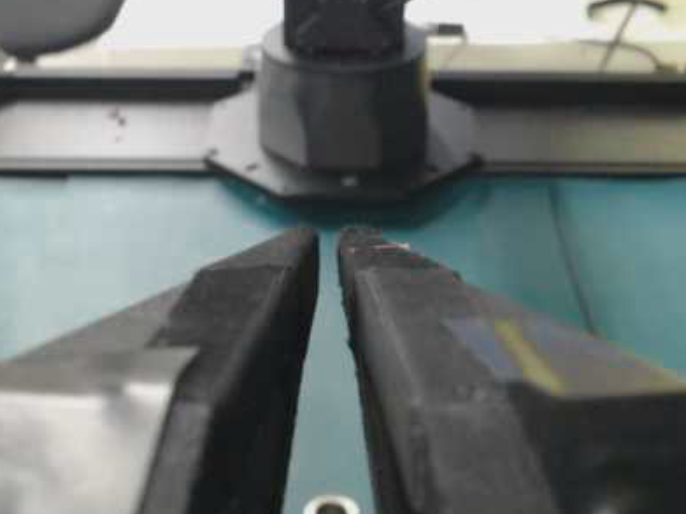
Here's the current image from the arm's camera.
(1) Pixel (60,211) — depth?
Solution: 692 millimetres
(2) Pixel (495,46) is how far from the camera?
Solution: 1003 millimetres
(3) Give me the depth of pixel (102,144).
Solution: 767 millimetres
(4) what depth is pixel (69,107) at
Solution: 816 millimetres
